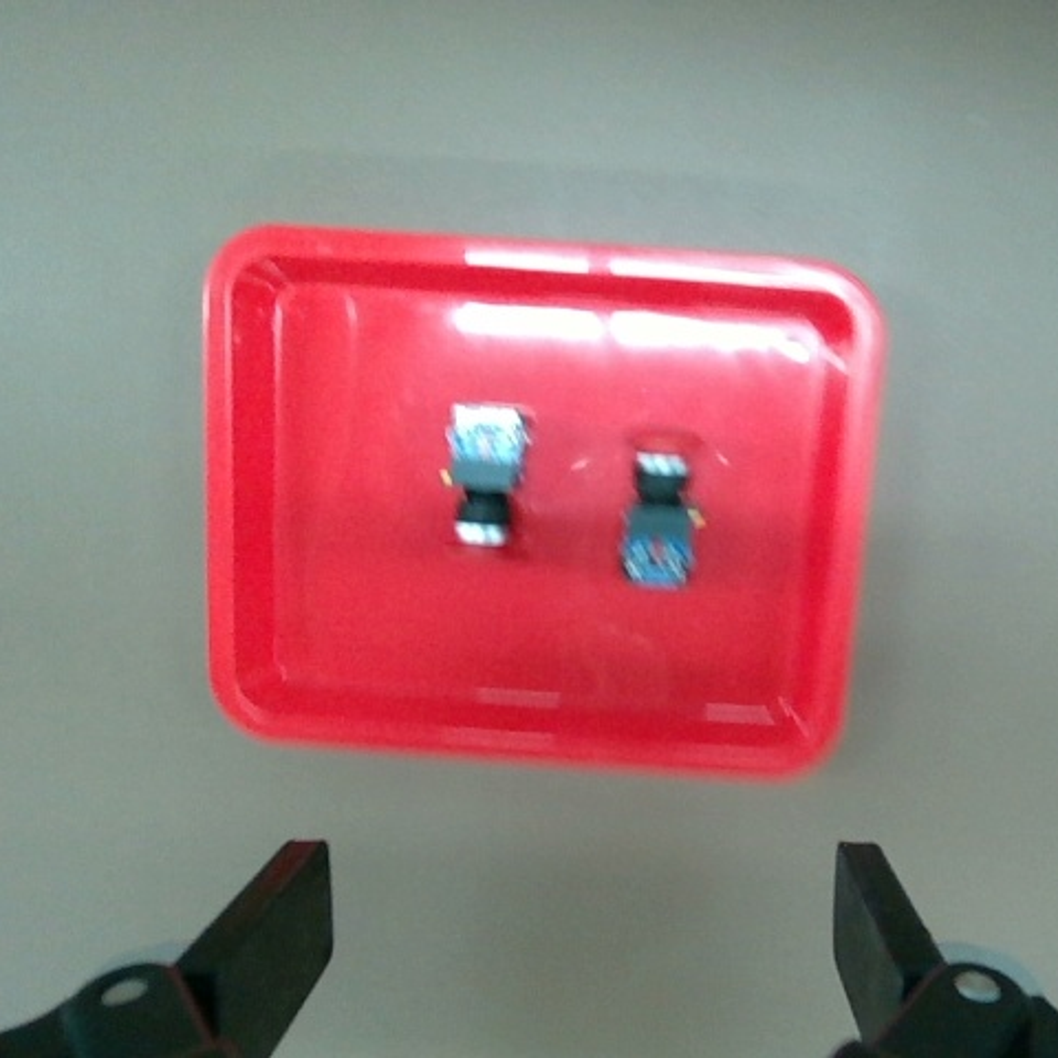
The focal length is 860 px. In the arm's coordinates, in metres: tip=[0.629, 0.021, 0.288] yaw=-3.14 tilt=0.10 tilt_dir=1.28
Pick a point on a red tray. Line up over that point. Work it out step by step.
Red tray: at (364, 629)
Going straight down, the gripper lands at: (634, 563)
Error right in the picture ≈ -0.149 m
Error up in the picture ≈ -0.041 m
Picture right, in the arm's axes = (cos(yaw), sin(yaw)) = (cos(-3.14), sin(-3.14)) = (-1.000, -0.002)
Picture up, in the arm's axes = (-sin(yaw), cos(yaw)) = (0.002, -1.000)
Move = error right × picture right + error up × picture up = -0.149 × (-1.000, -0.002) + (-0.041) × (0.002, -1.000) = (0.149, 0.041) m
New position = tip + move = (0.629, 0.021) + (0.149, 0.041) = (0.778, 0.062) m
Distance to move = √(0.149² + 0.041²) = 0.155 m
Already lined up (within 0.02 m)? 0.155 ≥ 0.02, so no
